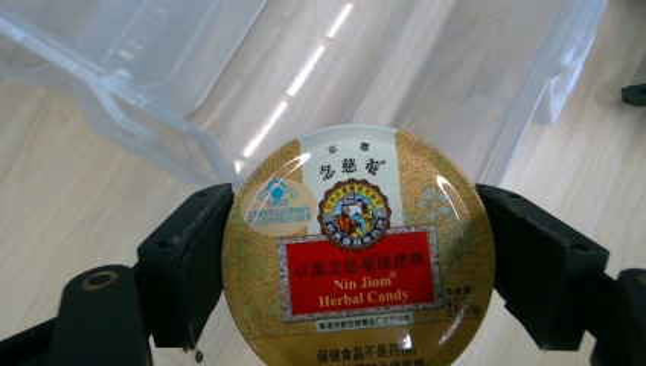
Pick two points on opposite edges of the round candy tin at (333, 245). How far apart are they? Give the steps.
Real span: about 6.4 cm
Edges: (224, 245), (492, 245)
Apparent span = 492 - 224 = 268 px
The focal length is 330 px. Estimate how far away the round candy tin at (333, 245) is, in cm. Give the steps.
Depth = focal length * real span / apparent span = 330 * 6.4 / 268 = 7.9 cm
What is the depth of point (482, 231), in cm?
7.9
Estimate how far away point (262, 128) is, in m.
0.246
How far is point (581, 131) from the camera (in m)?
0.249
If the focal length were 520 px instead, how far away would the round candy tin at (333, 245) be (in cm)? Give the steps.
Depth = focal length * real span / apparent span = 520 * 6.4 / 268 = 12.4 cm
